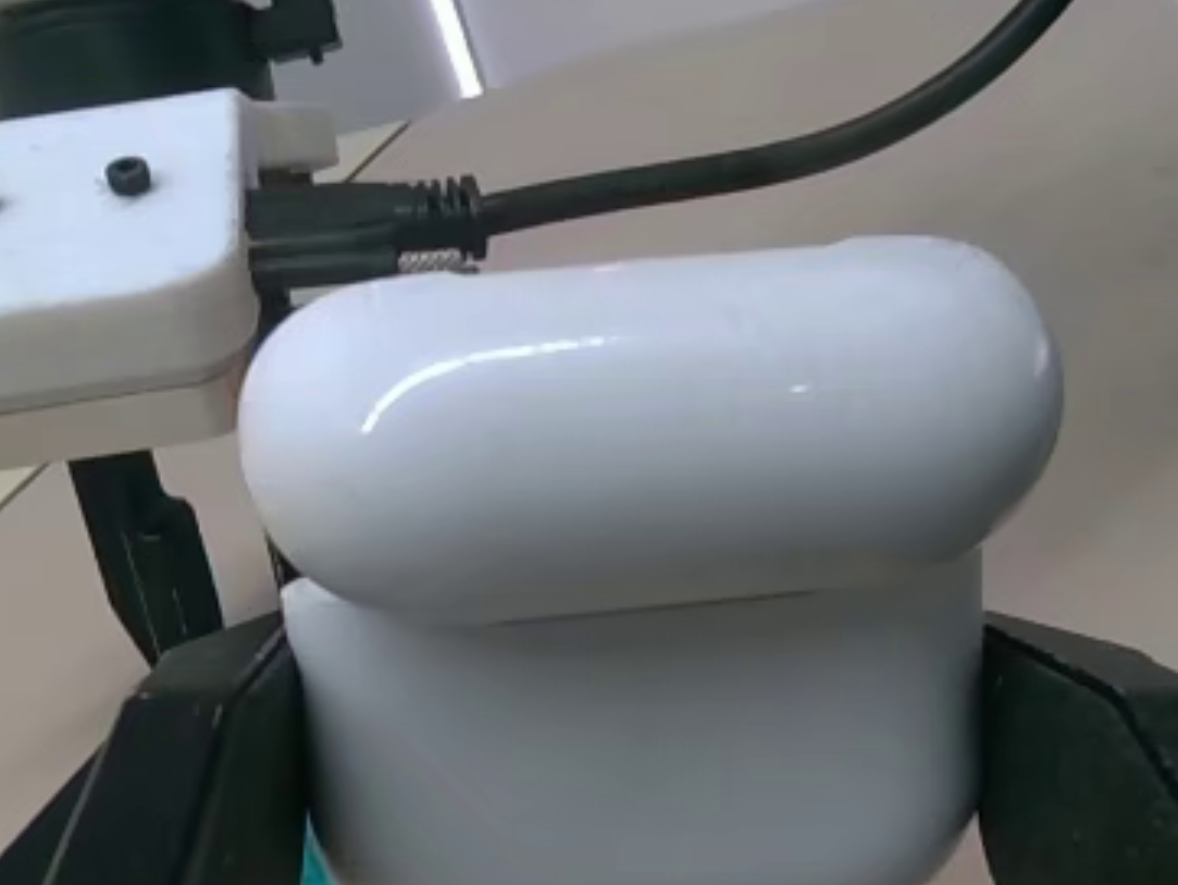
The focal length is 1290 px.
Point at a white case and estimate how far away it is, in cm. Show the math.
Location: (644, 622)
Endpoints: (289, 637), (982, 575)
Size in pixels = sqrt((982 - 289)^2 + (637 - 575)^2) = 696 px
Real size: about 4.8 cm
Depth = focal length * real size / size in pixels = 1290 * 4.8 / 696 = 8.9 cm
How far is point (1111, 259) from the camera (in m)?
0.321
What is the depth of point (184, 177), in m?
0.172
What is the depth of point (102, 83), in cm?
21.4
